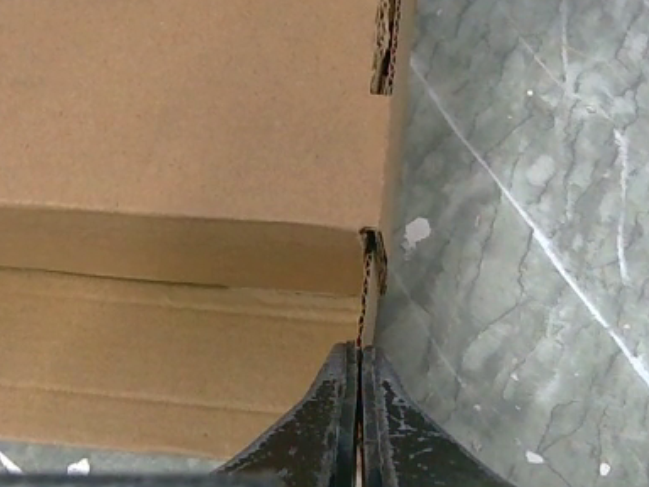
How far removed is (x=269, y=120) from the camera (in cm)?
14.2

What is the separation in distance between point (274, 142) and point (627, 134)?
0.11 metres

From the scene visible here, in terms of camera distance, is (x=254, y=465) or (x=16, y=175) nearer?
(x=254, y=465)

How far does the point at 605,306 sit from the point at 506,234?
3.3cm

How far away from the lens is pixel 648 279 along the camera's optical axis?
0.573 feet

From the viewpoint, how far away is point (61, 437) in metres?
0.17

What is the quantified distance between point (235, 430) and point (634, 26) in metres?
0.17

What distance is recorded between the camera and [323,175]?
0.449 feet

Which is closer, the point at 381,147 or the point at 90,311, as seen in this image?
the point at 381,147

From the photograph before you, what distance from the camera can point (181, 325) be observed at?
6.84 inches

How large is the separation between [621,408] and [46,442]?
14.8cm

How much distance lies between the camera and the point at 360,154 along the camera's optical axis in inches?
5.42

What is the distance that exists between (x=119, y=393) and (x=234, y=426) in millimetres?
31

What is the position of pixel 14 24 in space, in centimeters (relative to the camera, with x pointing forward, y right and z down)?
(15.7, -7.0, -5.0)

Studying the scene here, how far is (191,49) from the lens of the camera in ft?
0.49

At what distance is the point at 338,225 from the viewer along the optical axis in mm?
134

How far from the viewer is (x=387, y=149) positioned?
0.14 meters

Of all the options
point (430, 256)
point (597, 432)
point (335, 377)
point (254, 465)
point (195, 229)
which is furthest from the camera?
point (430, 256)

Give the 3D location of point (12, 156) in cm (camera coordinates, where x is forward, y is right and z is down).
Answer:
(14.5, -6.6, -1.8)

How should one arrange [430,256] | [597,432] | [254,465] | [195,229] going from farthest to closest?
[430,256] > [597,432] > [195,229] > [254,465]

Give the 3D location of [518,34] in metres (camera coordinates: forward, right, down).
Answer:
(0.204, 0.060, -0.065)

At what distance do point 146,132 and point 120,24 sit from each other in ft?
0.10

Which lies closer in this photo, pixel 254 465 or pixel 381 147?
pixel 254 465
